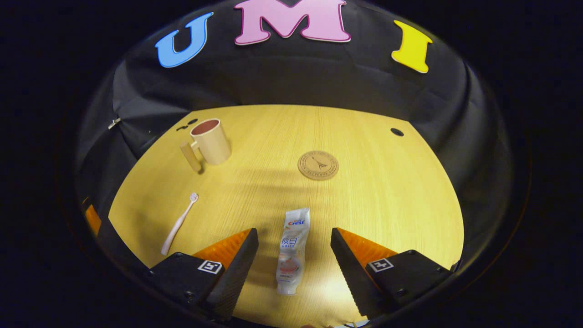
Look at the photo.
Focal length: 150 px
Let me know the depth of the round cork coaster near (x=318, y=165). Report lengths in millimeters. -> Around 340 mm.
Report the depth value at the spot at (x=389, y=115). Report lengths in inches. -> Roughly 19.7 in from the viewpoint.
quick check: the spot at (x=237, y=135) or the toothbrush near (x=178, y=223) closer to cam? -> The toothbrush near (x=178, y=223) is nearer.
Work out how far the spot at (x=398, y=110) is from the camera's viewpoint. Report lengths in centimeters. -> The camera is 46.3 cm from the spot at (x=398, y=110).
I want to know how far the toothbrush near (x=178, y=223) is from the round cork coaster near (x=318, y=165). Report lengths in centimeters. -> The distance is about 35.5 cm.
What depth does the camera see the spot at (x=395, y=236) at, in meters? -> Approximately 0.198 m.
